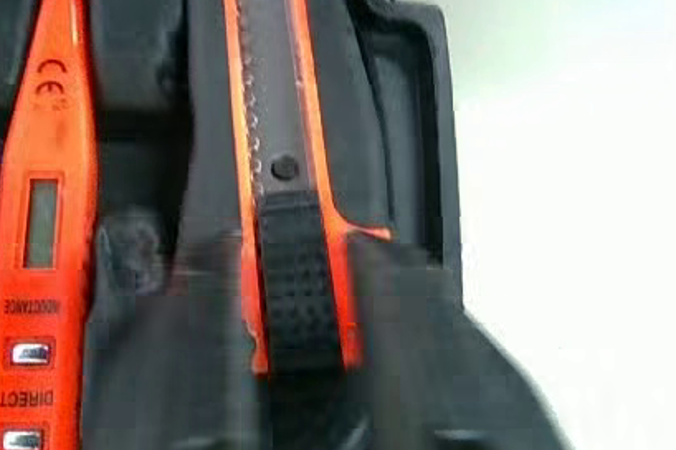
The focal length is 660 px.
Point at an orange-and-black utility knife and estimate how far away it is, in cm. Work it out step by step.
Pixel: (286, 129)
Edges: (192, 97), (372, 97)
Apparent size = 372 - 192 = 180 px
Actual size ≈ 3.2 cm
Distance = focal length · actual size / apparent size = 660 · 3.2 / 180 = 11.7 cm
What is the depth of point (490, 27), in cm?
16.7
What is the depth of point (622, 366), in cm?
14.3
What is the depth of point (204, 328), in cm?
8.1
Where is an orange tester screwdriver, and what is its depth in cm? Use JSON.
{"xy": [27, 444], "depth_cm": 10.3}
